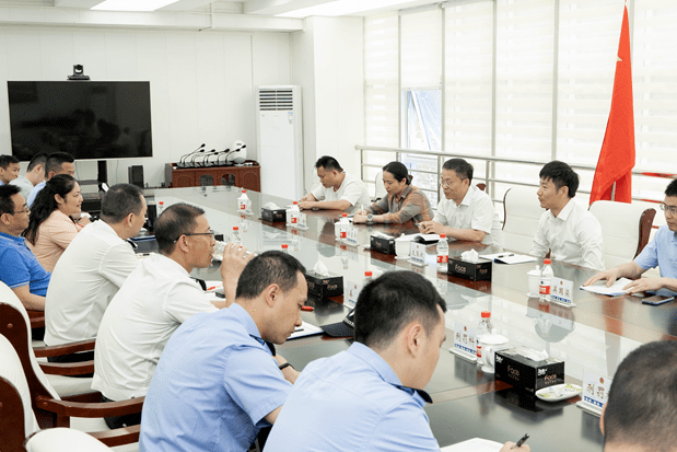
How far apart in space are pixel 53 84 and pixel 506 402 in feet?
30.1

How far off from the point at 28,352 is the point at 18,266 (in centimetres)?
167

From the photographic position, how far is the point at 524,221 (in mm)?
5737

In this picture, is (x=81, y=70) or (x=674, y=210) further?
(x=81, y=70)

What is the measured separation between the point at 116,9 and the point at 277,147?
2638 millimetres

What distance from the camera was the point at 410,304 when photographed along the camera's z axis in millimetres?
1661

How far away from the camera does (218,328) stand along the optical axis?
2193mm

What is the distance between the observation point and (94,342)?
12.0ft

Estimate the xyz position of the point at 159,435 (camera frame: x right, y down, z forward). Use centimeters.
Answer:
(-50, 58, 222)

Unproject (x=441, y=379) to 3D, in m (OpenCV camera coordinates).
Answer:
(0.34, 0.51, 2.56)

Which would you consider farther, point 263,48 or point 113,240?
point 263,48

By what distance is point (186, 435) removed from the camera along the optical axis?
2.19m

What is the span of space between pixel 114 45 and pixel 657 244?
857 centimetres

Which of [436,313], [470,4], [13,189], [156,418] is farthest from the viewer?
[470,4]

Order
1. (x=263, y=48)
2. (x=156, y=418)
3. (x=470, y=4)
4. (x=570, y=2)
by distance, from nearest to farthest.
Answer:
(x=156, y=418)
(x=570, y=2)
(x=470, y=4)
(x=263, y=48)

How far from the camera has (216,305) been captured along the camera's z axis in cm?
341

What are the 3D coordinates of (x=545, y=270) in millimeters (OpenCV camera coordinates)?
(946, 204, 3534)

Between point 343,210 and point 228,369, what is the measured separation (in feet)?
15.4

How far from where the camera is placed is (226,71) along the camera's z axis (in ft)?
37.7

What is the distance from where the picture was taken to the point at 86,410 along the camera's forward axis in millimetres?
2709

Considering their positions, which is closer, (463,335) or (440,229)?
(463,335)

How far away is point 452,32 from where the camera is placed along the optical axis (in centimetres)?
963

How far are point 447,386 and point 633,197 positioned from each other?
5232 millimetres
